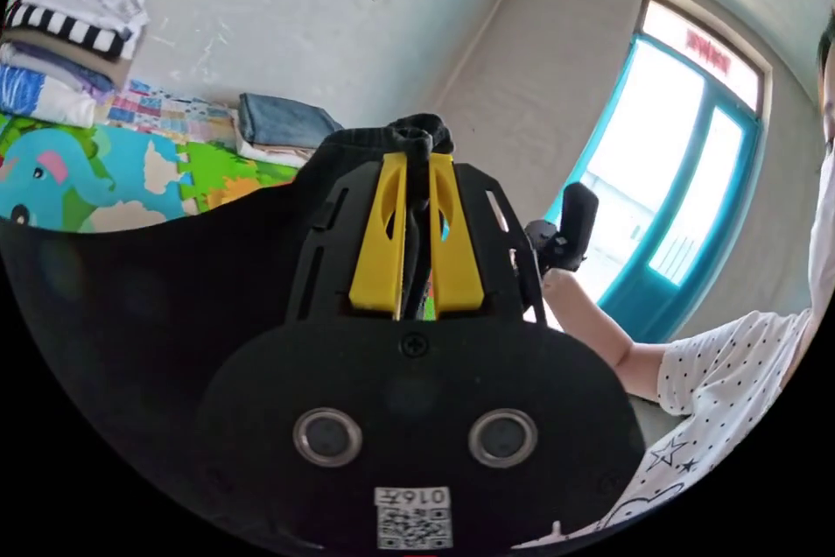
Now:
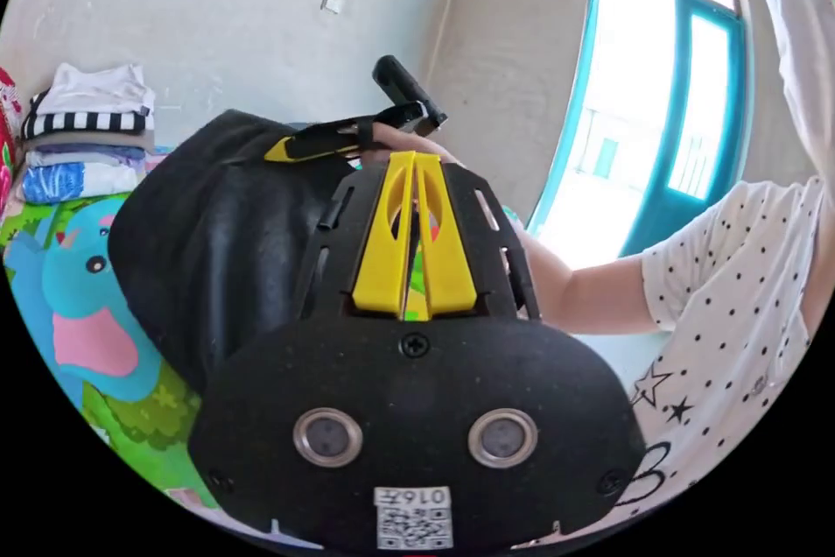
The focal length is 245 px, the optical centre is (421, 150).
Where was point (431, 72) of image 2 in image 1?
[446, 90]
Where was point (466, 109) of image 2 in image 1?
[473, 137]
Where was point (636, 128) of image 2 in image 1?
[633, 201]
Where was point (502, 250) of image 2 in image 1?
on the gripper
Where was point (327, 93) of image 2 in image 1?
[338, 80]
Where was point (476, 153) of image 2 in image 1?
hidden
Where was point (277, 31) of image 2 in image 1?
out of view
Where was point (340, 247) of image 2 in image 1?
on the gripper
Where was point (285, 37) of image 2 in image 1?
[313, 5]
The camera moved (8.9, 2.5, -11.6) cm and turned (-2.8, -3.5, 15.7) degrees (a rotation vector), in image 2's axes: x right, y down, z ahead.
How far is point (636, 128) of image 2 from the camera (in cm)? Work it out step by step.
Same point in image 1: (633, 201)
Lens distortion: too large to triangulate
Depth by eye ~ 146.3 cm
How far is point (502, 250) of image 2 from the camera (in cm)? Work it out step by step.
Same point in image 1: it moves with the camera, so can't triangulate
Depth by eye ~ 7.3 cm
